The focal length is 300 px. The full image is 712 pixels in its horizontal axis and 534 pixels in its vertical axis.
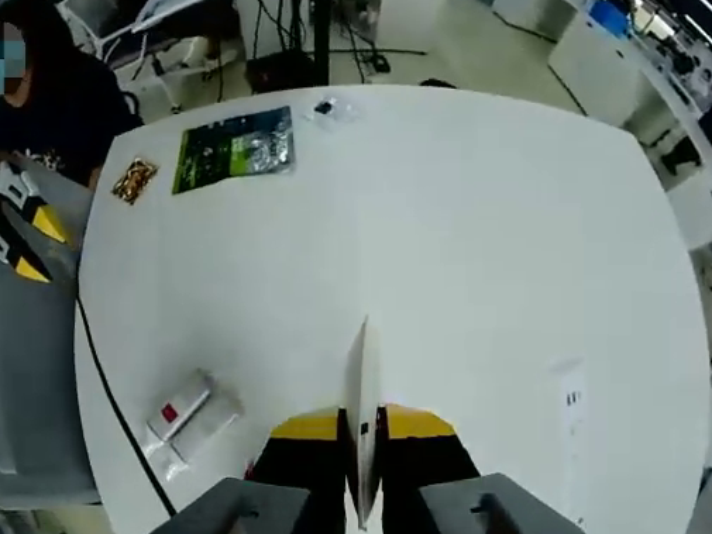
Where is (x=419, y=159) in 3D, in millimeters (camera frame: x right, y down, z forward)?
(78, -133, 347)

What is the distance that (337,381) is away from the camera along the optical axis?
257mm

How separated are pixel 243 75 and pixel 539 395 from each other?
1938mm

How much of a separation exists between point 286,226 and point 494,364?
259 mm

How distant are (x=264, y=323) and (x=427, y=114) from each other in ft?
1.143

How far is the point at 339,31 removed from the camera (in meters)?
1.598

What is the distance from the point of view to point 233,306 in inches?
10.74

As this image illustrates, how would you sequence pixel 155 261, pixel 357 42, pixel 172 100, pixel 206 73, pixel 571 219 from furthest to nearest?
pixel 357 42 > pixel 206 73 > pixel 172 100 > pixel 571 219 > pixel 155 261

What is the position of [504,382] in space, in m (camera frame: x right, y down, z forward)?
(0.153, 0.119, 0.265)

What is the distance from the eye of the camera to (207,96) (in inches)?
52.95

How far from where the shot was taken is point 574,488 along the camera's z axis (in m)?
0.218

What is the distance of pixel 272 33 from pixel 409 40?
860mm

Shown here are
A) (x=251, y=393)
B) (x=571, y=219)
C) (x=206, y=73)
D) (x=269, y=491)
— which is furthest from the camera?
(x=206, y=73)

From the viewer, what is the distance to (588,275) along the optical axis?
31.5 cm

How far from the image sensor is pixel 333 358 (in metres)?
0.264

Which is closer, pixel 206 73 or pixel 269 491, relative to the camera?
pixel 269 491

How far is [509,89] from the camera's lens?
1585 mm

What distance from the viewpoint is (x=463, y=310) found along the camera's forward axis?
287 mm

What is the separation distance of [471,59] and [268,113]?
2076mm

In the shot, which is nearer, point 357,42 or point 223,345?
point 223,345

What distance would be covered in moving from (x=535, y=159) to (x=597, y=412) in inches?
14.61

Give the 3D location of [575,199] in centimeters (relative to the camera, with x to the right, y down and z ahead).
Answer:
(33.4, -10.7, 35.7)
